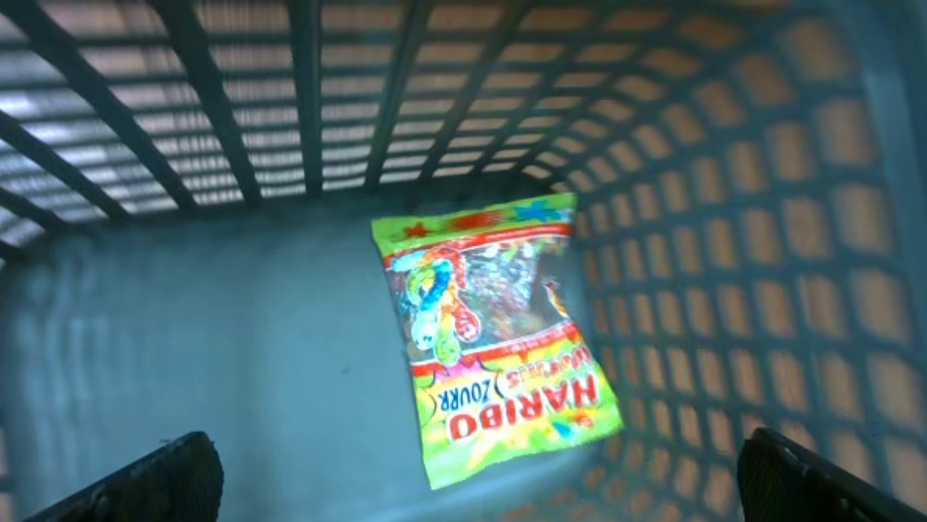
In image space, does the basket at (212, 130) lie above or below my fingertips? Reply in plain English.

In the 2D image, the basket at (212, 130) is above the fingertips.

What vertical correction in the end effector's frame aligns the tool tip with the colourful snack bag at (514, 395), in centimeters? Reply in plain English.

The up/down offset of the colourful snack bag at (514, 395) from the tool axis, in the end effector's frame, is 14.6cm down.

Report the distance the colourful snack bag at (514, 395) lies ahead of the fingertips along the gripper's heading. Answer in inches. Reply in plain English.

Along the tool axis, the colourful snack bag at (514, 395) sits beyond the tool tip by 7.9in.

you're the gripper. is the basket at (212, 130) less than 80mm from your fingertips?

Nope.

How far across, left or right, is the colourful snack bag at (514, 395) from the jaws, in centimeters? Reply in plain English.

Measured left/right from the fingertips, the colourful snack bag at (514, 395) sits 2.2cm right.

